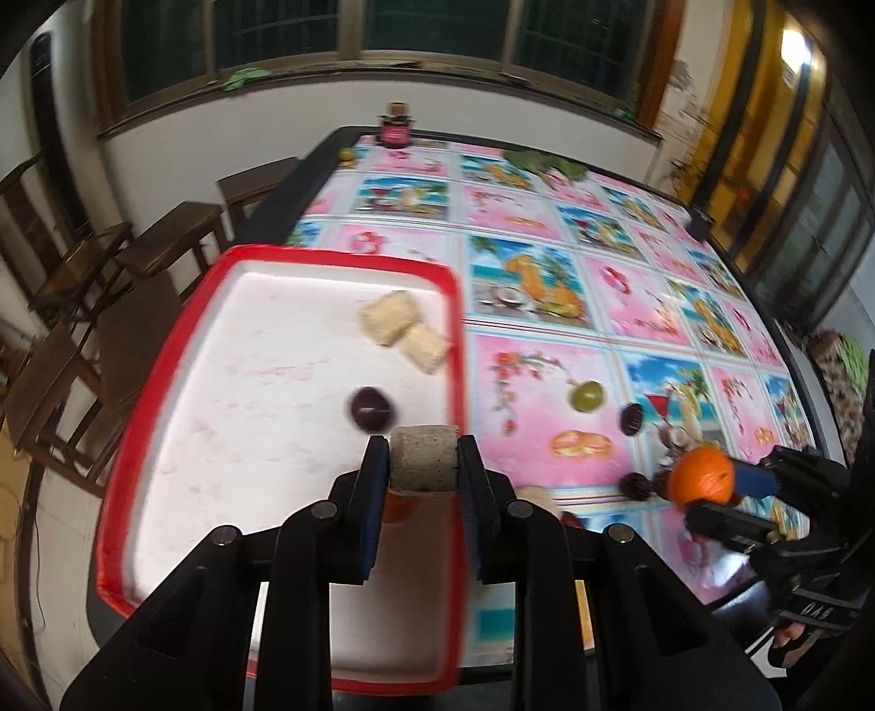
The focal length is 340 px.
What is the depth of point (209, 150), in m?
1.086
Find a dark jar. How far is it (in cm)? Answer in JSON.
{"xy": [396, 128], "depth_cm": 51.3}
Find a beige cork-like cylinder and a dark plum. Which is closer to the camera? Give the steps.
Beige cork-like cylinder: at (423, 459), depth ~ 11.5 cm
Dark plum: at (369, 408), depth ~ 19.5 cm
Comparison: 11.5 < 19.5
Closer to the camera: beige cork-like cylinder
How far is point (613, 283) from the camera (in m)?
0.346
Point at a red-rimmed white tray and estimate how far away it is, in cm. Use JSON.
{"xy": [217, 384], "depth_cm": 21.2}
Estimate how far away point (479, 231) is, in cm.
37.5
